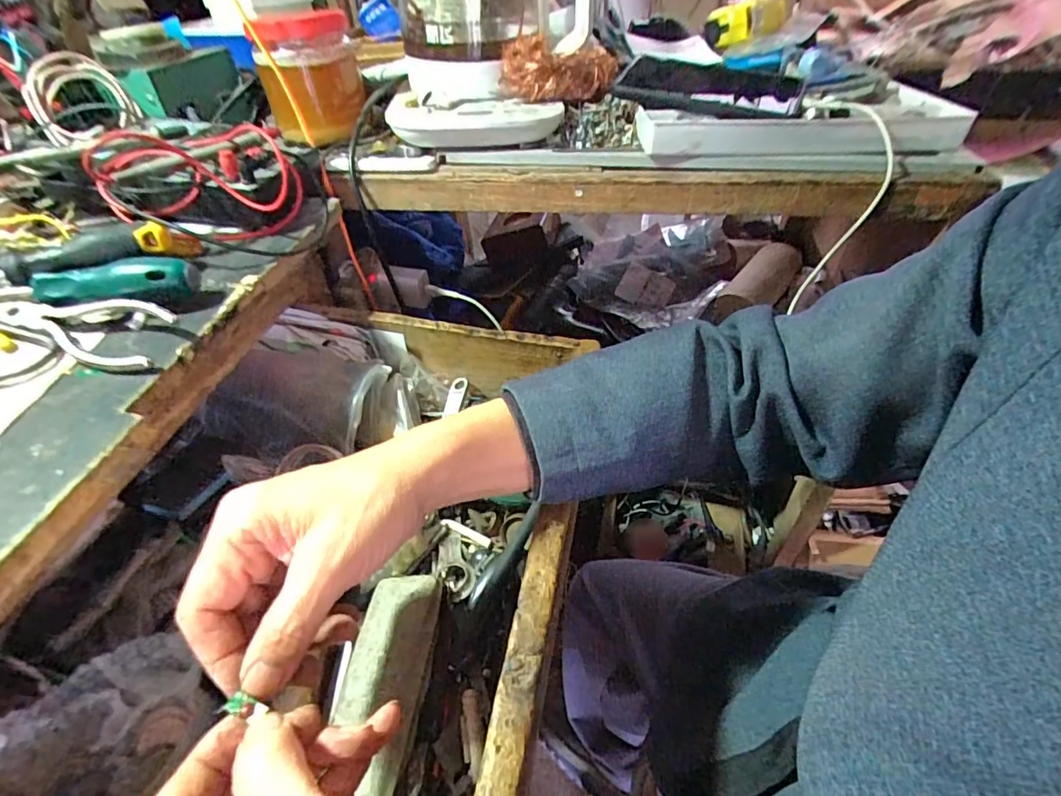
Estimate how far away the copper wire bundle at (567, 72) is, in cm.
51.2
